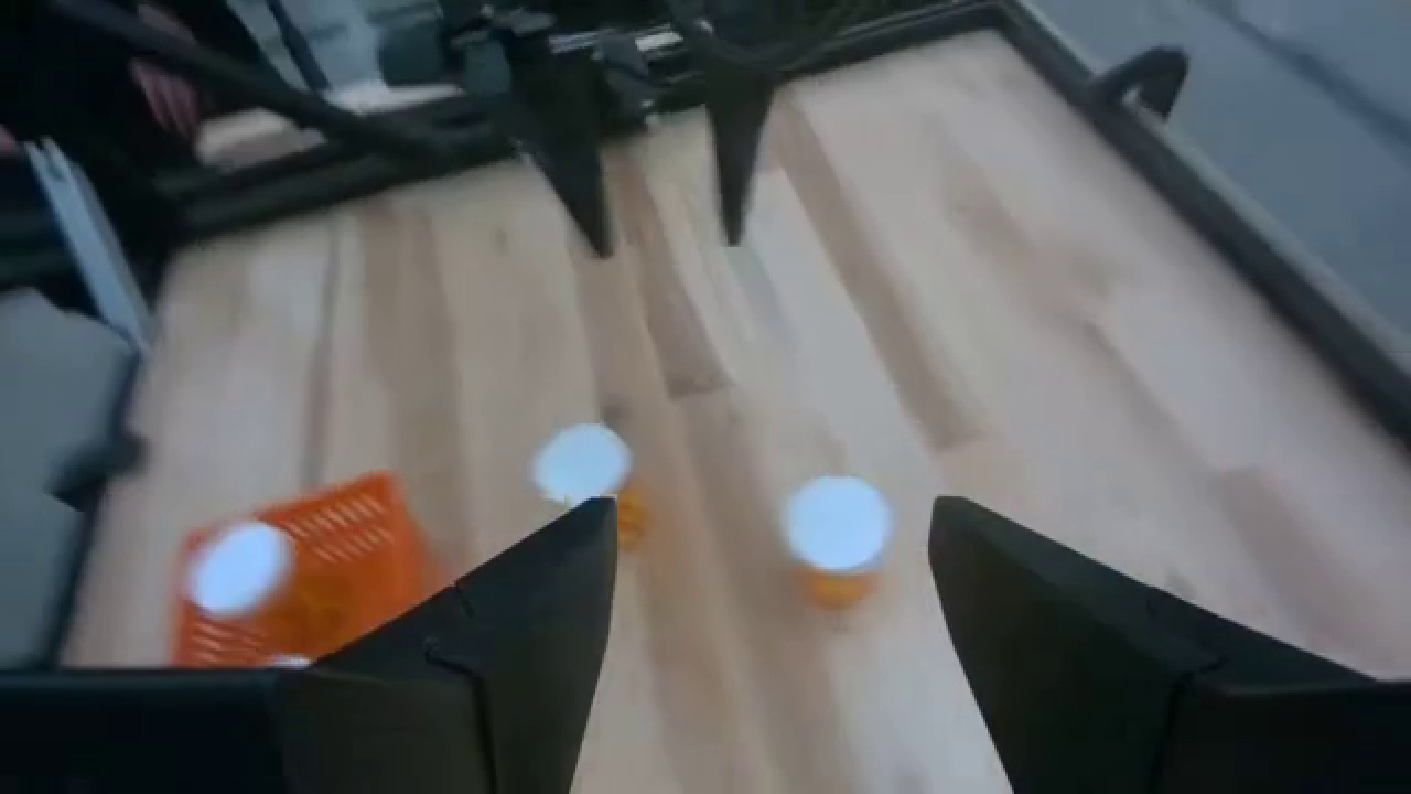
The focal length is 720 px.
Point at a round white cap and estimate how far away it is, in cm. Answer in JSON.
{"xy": [585, 455], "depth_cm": 35.1}
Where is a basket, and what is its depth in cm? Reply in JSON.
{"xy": [360, 581], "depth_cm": 40.0}
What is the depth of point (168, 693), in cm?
3.5
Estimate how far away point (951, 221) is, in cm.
49.3
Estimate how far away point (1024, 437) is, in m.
0.395
